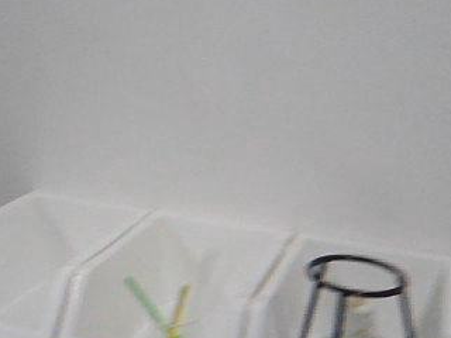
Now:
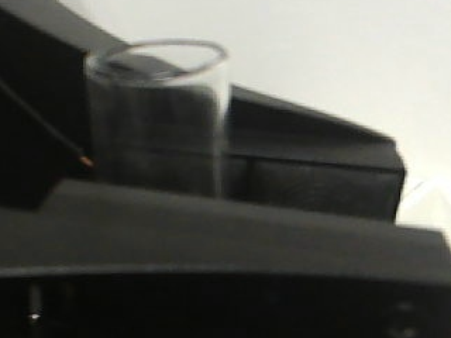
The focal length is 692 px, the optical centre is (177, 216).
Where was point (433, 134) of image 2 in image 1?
[162, 167]
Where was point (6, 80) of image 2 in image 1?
out of view
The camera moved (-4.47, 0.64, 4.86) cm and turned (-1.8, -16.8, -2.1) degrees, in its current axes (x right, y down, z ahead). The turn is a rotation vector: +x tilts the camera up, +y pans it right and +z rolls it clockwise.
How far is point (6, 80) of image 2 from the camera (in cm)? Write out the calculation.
In image 1: out of view, so can't triangulate
Depth ~ 17.1 cm
